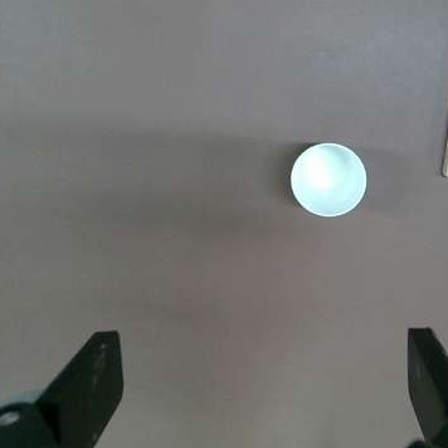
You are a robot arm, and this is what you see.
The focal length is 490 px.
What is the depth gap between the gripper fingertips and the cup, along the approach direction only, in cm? 40.1 cm.
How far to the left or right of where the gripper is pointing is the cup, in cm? 5.1 cm right.
